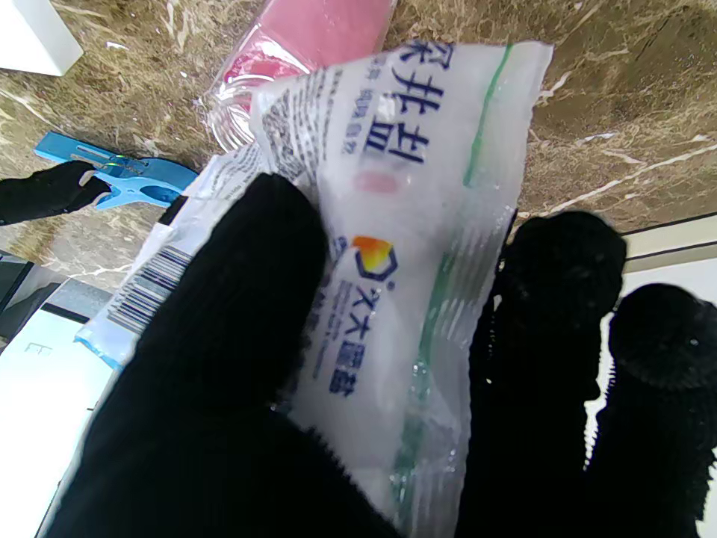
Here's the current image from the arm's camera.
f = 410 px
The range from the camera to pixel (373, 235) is 3.0 in.
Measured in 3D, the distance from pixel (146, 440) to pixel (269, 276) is 1.1 in.
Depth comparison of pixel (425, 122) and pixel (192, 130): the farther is pixel (192, 130).
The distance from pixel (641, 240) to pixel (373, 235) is 17.7 in.
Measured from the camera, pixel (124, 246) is 25.7 in away.
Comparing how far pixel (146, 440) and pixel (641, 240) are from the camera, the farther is pixel (641, 240).
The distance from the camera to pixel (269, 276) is 2.7 in.
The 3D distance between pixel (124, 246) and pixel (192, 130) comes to 13.6 in.
